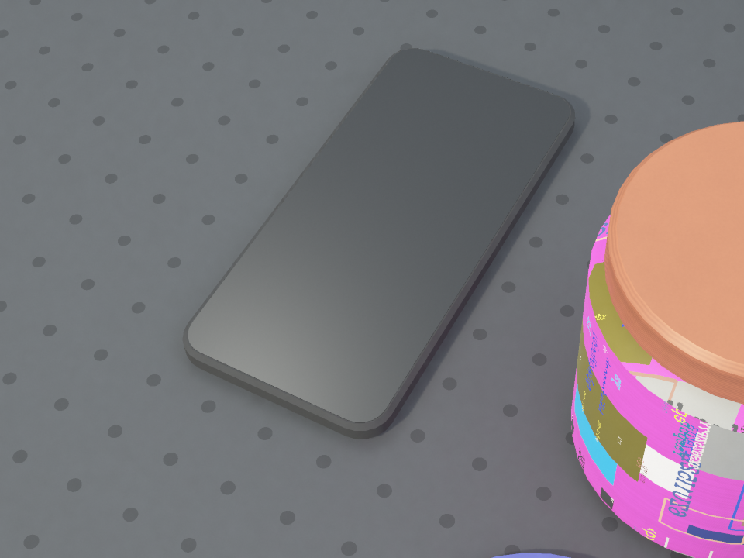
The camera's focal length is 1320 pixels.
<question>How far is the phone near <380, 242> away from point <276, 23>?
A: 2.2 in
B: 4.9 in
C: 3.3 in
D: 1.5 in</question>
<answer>B</answer>
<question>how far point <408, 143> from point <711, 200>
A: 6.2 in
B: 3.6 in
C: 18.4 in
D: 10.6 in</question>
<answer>A</answer>
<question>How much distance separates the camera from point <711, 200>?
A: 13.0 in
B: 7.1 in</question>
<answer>A</answer>
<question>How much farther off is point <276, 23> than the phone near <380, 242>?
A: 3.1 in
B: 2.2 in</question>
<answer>A</answer>
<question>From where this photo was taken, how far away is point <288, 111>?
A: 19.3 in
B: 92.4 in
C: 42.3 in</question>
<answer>A</answer>
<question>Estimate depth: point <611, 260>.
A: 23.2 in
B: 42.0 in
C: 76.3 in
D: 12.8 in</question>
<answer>D</answer>
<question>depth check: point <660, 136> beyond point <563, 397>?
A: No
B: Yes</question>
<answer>B</answer>
